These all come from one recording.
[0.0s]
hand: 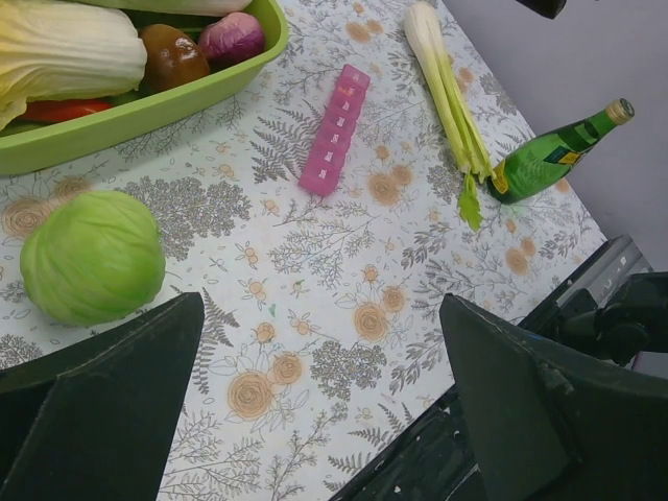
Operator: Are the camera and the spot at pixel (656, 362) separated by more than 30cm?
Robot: Yes.
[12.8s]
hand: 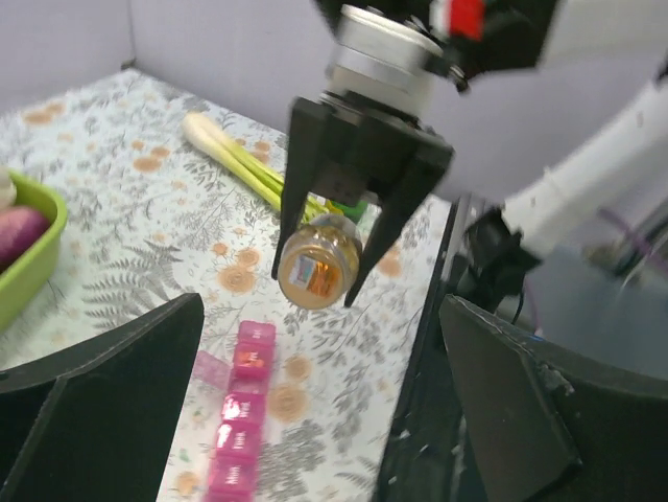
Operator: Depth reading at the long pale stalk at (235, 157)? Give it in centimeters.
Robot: About 65.1cm.
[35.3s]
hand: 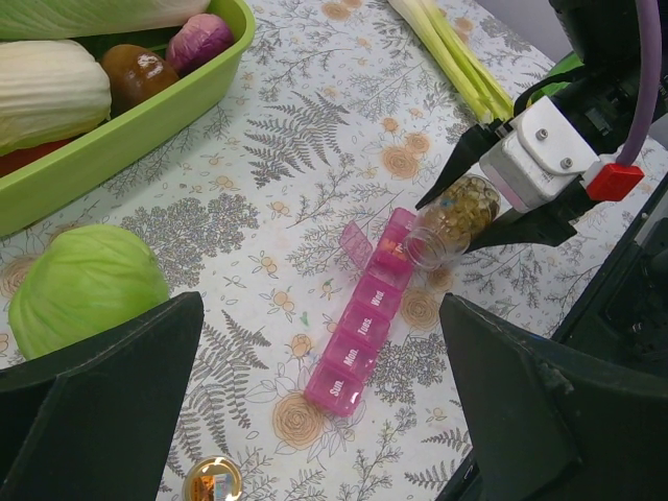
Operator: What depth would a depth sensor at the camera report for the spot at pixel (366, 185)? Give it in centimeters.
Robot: Approximately 43.0cm.
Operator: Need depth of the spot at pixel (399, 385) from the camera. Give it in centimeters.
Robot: 34.0cm.
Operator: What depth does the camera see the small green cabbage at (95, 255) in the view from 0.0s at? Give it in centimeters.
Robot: Its depth is about 26.3cm.
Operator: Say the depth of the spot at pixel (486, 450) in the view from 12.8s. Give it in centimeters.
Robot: It's 10.8cm away.
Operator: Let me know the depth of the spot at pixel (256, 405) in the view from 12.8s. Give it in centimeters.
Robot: Close to 38.8cm.
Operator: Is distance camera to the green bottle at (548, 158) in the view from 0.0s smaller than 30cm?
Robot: No.
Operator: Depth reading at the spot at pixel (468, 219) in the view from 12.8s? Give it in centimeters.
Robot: It's about 73.4cm away.
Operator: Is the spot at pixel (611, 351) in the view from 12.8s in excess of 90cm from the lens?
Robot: No.
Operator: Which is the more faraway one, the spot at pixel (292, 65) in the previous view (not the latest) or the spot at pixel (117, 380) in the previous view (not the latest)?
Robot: My answer is the spot at pixel (292, 65) in the previous view (not the latest).
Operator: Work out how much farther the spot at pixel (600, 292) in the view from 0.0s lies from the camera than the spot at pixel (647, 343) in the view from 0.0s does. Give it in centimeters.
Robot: That's about 19.1cm.
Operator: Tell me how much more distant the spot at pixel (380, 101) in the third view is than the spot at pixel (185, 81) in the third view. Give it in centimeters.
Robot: The spot at pixel (380, 101) in the third view is 15.8cm farther back.
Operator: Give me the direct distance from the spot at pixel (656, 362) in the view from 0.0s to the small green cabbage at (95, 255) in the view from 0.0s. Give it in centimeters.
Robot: Approximately 76.6cm.
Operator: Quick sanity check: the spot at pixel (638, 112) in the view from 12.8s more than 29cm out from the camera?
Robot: Yes.
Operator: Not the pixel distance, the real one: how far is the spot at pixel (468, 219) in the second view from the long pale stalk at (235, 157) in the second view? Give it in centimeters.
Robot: It comes to 41.9cm.
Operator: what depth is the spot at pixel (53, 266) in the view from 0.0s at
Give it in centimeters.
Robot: The camera is 26.2cm from the spot at pixel (53, 266) in the view from 0.0s.
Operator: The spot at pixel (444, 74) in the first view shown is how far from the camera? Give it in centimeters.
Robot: Around 60.5cm.
